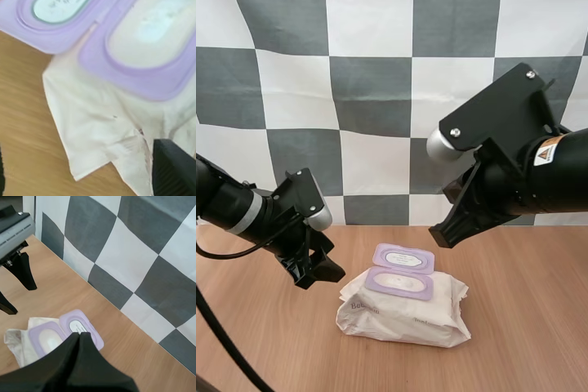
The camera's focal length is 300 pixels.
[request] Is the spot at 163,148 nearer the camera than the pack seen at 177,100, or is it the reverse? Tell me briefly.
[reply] Going with the spot at 163,148.
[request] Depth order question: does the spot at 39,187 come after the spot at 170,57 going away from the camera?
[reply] Yes.
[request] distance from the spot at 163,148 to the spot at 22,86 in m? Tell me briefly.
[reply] I'd say 0.173 m.
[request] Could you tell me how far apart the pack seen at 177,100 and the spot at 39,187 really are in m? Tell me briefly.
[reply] Roughly 0.123 m in a straight line.
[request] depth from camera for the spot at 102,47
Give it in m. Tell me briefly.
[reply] Approximately 0.184 m.
